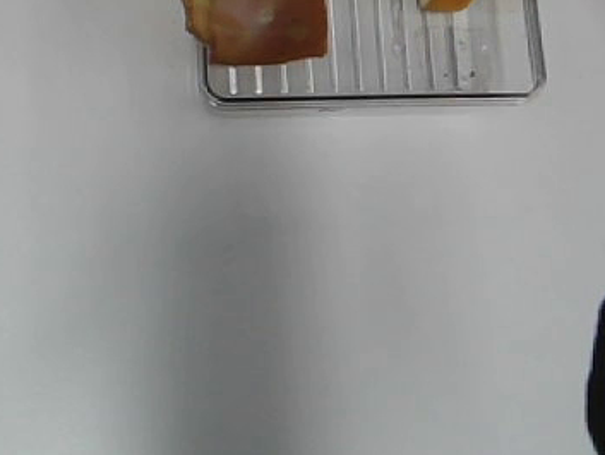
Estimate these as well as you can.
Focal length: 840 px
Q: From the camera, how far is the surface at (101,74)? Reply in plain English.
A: From the lens, the surface at (101,74) is about 0.341 m away.
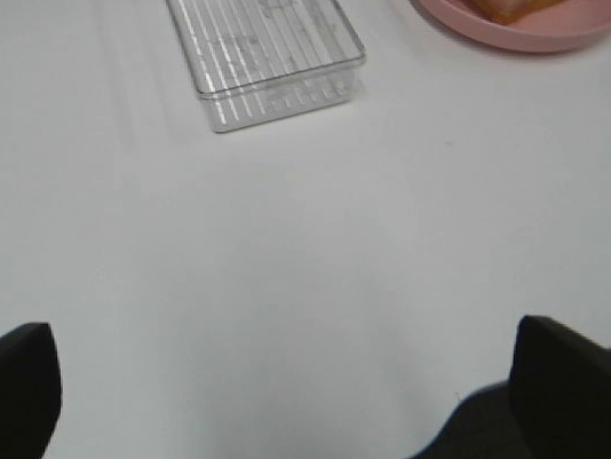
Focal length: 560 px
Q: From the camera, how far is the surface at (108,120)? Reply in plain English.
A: From the lens, the surface at (108,120) is about 0.450 m away.
